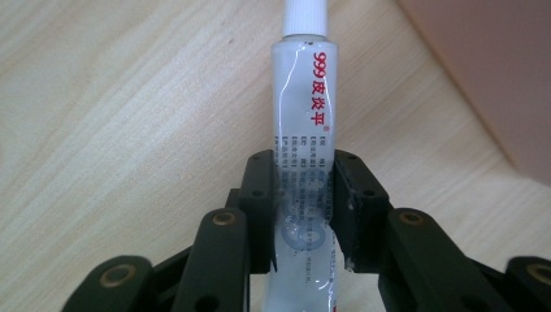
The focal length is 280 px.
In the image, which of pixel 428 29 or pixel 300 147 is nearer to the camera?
pixel 300 147

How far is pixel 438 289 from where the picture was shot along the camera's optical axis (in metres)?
0.050

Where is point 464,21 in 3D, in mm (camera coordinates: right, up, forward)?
(70, 50, 104)

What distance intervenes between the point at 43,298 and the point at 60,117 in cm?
8.7

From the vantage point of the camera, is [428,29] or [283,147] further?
[428,29]

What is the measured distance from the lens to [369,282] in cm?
14.8

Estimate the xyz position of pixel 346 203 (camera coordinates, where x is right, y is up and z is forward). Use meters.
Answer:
(0.021, -0.014, 0.083)

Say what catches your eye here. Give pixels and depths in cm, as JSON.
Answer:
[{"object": "white ointment tube", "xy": [306, 117], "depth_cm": 9.3}]

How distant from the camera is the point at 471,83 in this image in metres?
0.125

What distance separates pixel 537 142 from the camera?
11.8 centimetres

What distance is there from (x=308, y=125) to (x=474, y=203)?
114mm

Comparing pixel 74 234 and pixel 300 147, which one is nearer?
pixel 300 147

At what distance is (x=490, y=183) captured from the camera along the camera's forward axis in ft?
0.480

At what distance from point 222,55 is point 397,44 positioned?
0.264 ft

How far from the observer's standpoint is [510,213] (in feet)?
0.492

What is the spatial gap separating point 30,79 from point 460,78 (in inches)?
7.41

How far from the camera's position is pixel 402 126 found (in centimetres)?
13.7

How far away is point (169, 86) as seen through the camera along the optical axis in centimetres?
12.4
